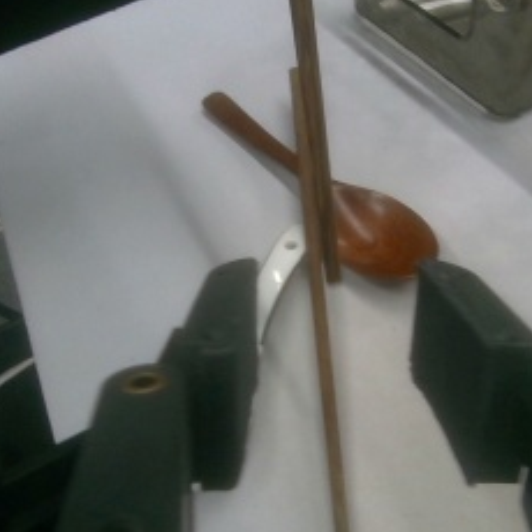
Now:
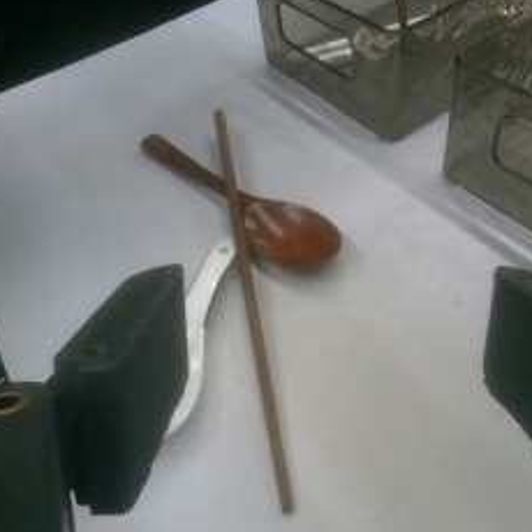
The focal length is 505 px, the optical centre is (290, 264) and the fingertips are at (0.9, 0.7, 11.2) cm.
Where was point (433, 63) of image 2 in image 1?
out of view
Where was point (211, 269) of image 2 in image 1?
[275, 268]
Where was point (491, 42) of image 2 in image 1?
out of view
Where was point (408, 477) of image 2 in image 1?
out of view
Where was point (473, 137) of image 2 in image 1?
out of view
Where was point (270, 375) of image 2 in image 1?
[336, 409]
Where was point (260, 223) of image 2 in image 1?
[337, 214]
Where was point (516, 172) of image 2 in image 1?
out of view
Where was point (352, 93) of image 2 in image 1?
[461, 55]
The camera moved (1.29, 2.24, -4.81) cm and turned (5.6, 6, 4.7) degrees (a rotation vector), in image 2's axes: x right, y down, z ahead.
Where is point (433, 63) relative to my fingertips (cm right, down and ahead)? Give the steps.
In image 1: out of view, so can't triangulate
Depth by eye ≈ 30.4 cm
Right of the camera = (x - centre x) × depth / focal length = (433 - 290) × 30.4 / 505 = 8.6 cm
Down from the camera = (y - centre y) × depth / focal length = (63 - 264) × 30.4 / 505 = -12.1 cm
Offset = (right, down, depth) - fingertips = (8.6, -12.1, 30.4) - (0.9, 0.7, 11.2) = (7.7, -12.8, 19.2) cm
Between the fingers? no
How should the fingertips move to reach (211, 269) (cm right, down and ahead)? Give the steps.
In image 1: (275, 268)
Lens distortion: small
Corrected for the turn = (275, 268) rotated by (-5.6, -6, -4.7) degrees = (224, 321)
Shift in y = 321 - 269 = 52 px
Pixels from centre = 321 - 264 = 57 px
Depth = (focal length × move down - pixels from centre × move ahead) / shift = (505 × 2.24 - 57 × (-4.81)) / 52 = (1131.2 - (-274.17)) / 52 = 1405.37 / 52 = 27.0 cm
Right of the camera = (x - centre x) × depth / focal length = (211 - 290) × 27.0 / 505 = -4.2 cm
Down from the camera = (y - centre y) × depth / focal length = (269 - 264) × 27.0 / 505 = 0.3 cm
Offset = (right, down, depth) - fingertips = (-4.2, 0.3, 27.0) - (0.9, 0.7, 11.2) = (-5.1, -0.4, 15.8) cm
Between the fingers? no
